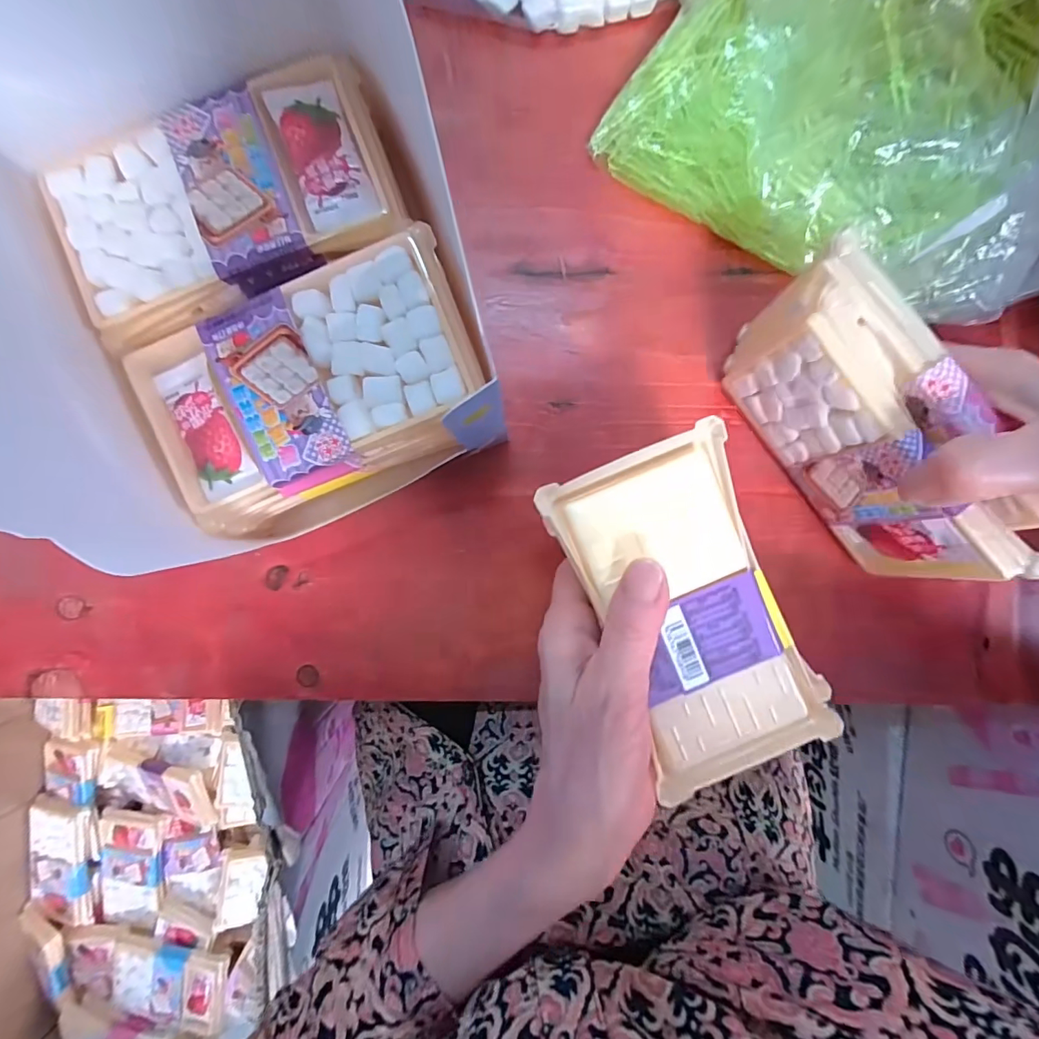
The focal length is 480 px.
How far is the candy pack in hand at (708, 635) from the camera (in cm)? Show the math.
Opposite edges: (625, 455), (755, 766)
True size ≈ 14.0 cm
Apparent size = √((755 − 625)² + (766 − 455)²) = 337 px
Depth = focal length × true size ÷ apparent size = 480 × 14.0 ÷ 337 = 19.9 cm
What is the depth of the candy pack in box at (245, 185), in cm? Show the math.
Opposite edges: (69, 265), (376, 128)
True size ≈ 13.6 cm
Apparent size = √((376 − 69)² + (265 − 128)²) = 336 px
Depth = focal length × true size ÷ apparent size = 480 × 13.6 ÷ 336 = 19.4 cm
